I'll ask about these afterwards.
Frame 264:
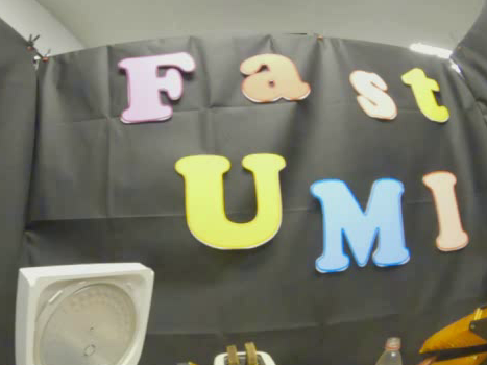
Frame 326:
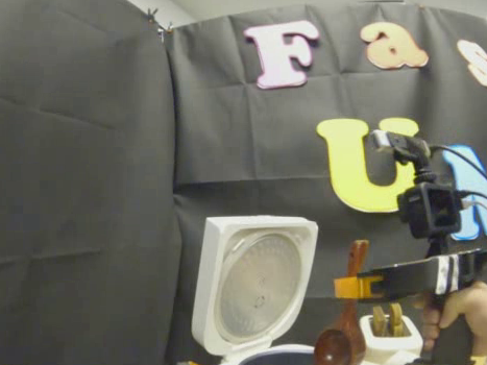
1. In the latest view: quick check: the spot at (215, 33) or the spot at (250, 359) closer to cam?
spot at (250, 359)
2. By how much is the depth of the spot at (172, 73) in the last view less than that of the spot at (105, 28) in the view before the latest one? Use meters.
1.53
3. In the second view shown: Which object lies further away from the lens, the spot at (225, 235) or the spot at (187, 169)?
spot at (187, 169)
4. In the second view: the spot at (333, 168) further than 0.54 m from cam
yes
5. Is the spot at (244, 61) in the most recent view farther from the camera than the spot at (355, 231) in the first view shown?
yes
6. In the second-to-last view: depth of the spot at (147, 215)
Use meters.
1.00
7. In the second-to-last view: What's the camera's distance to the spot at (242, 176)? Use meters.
1.08
